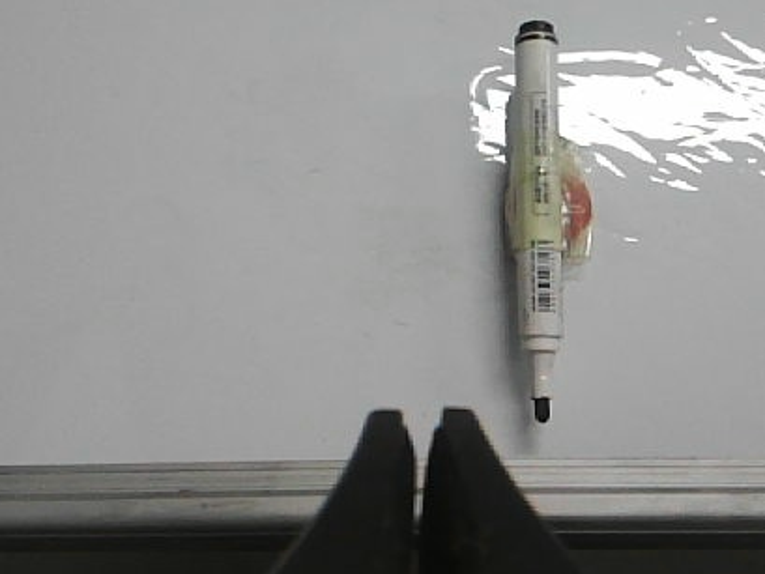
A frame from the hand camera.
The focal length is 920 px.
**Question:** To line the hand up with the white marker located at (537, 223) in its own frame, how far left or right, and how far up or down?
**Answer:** Right by 4.1cm, then down by 3.7cm.

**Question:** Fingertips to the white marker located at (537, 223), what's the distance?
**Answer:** 19.0cm.

